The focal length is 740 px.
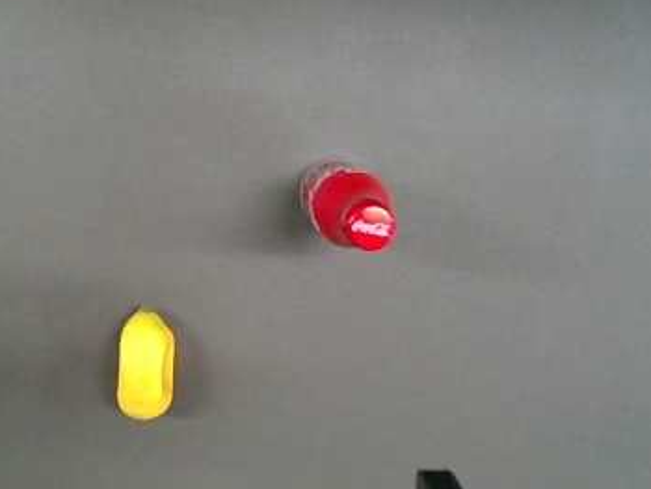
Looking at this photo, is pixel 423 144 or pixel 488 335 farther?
pixel 488 335

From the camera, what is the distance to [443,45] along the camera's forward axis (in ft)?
1.95

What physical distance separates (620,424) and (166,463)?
40.2 cm

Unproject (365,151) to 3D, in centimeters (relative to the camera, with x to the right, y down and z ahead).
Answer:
(3.1, -7.5, 59.8)

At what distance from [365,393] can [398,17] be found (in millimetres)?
313

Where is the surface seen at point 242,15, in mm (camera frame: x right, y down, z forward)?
(-64, -177, 563)

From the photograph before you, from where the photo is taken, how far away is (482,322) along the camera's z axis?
0.65 meters

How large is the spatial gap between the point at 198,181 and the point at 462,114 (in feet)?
0.72

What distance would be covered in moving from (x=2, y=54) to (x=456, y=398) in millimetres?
470

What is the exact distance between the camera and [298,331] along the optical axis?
2.045ft

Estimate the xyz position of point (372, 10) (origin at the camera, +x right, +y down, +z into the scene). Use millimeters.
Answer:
(36, -182, 578)

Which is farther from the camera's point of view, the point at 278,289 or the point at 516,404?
the point at 516,404

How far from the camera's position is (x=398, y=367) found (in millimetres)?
645

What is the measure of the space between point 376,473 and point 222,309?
0.21m

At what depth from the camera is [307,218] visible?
602 millimetres

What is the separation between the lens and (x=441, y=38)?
59.1 cm

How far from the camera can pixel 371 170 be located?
0.60 m

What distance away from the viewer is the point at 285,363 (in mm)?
628

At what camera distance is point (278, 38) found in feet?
1.87

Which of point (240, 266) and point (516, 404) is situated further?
point (516, 404)

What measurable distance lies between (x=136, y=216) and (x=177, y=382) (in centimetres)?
14.6
